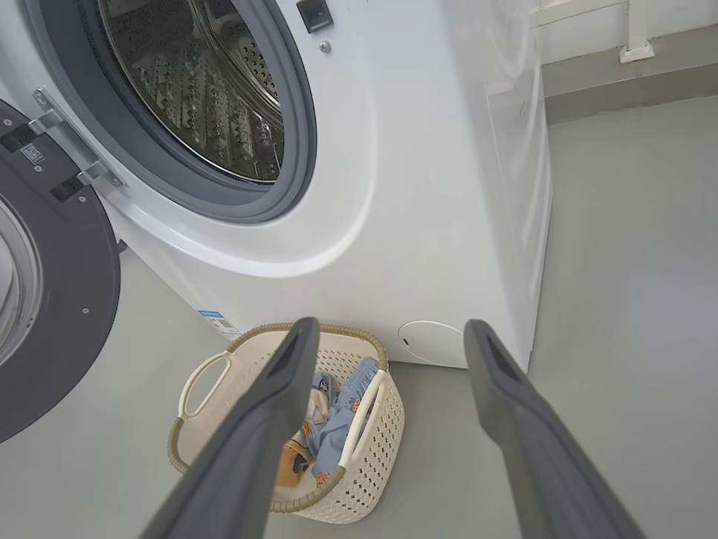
Prompt: For the log: distance between the surface at <281, 318> and the surface at <145, 144>?
a: 13.9 centimeters
b: 30.4 centimeters
Response: b

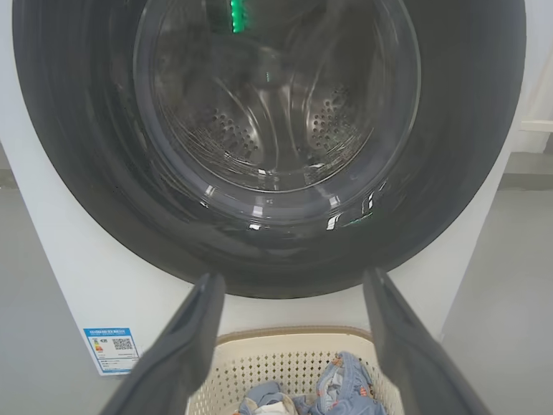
Prompt: For the log: distance between the surface at <442, 402> and the surface at <342, 314>?
a: 20.6 centimeters
b: 13.1 centimeters
c: 32.3 centimeters
d: 50.7 centimeters
Response: d

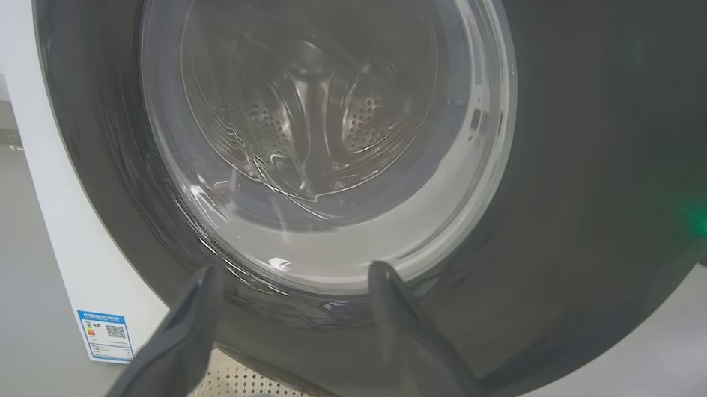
Prompt: For the log: distance between the surface at <87, 249> and the surface at <222, 395>?
a: 5.7 centimeters
b: 12.4 centimeters
c: 27.2 centimeters
Response: c

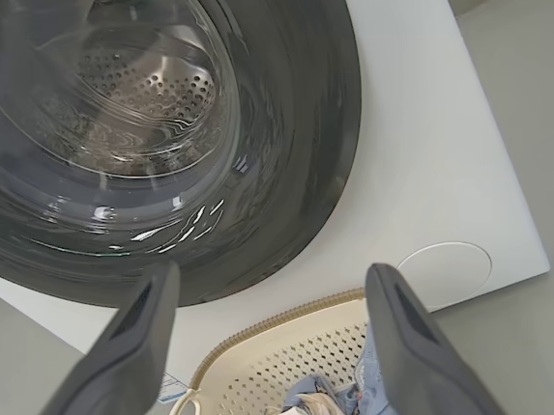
Prompt: For the log: distance between the surface at <63, 221> and the surface at <411, 39>?
a: 63.9 centimeters
b: 37.7 centimeters
Response: b

